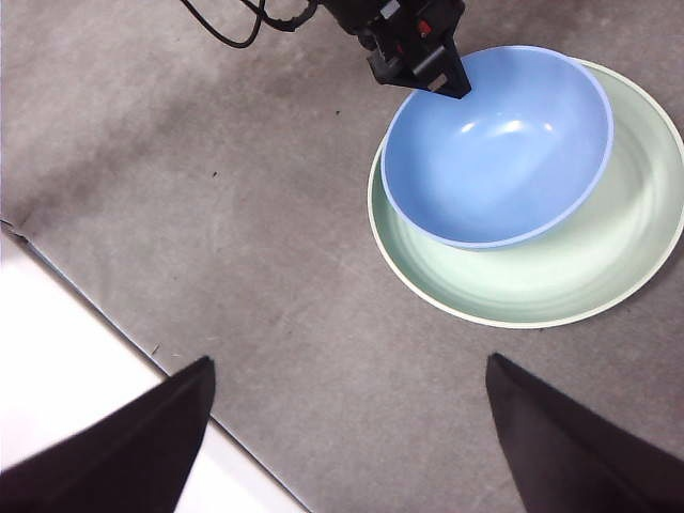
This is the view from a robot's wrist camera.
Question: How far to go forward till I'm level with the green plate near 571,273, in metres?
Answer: 0.179 metres more.

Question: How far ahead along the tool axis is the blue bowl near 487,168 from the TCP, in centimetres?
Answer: Close to 24.3 centimetres.

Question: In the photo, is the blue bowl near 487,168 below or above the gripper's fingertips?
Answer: In the photo, the blue bowl near 487,168 is above the gripper's fingertips.

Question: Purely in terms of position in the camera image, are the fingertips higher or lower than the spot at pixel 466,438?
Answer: In the camera image, the fingertips appear higher than the spot at pixel 466,438.

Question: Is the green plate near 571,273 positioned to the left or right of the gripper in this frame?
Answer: Right.

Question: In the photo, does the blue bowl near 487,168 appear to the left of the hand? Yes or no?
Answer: no

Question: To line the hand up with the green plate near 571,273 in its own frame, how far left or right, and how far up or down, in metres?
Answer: You'd move 0.140 metres to the right and 0.050 metres down.

